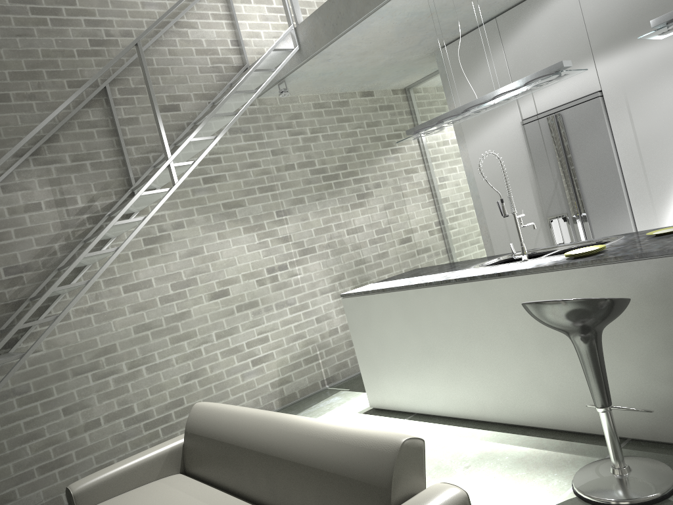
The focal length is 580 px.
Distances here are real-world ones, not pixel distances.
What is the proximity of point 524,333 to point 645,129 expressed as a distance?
2165mm

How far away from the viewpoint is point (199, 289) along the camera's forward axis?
5215mm

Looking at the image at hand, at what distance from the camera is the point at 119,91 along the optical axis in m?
5.03

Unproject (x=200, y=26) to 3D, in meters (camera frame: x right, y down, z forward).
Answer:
(-1.31, -2.16, 5.58)

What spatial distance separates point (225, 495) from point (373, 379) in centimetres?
208

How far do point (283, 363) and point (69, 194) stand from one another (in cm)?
242

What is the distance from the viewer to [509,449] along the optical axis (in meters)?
3.34

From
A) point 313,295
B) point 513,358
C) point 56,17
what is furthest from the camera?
point 313,295

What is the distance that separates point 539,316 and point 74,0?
458cm

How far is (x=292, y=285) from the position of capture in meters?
5.79

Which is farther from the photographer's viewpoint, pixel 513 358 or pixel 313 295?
pixel 313 295

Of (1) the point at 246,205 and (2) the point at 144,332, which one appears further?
(1) the point at 246,205

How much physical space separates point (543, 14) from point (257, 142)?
111 inches

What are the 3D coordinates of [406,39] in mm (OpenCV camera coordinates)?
(629, -1918, 5242)

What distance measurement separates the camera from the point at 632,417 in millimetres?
3010

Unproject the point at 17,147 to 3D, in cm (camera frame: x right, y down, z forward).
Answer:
(-201, -66, 366)

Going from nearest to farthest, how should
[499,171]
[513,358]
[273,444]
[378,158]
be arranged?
[273,444] < [513,358] < [499,171] < [378,158]

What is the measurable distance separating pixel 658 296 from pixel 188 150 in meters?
3.51

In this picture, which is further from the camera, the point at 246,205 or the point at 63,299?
the point at 246,205

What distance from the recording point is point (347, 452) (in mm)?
2109

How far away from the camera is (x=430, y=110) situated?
688 centimetres

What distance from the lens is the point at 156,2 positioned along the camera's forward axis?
536 cm

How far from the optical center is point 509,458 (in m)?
3.22
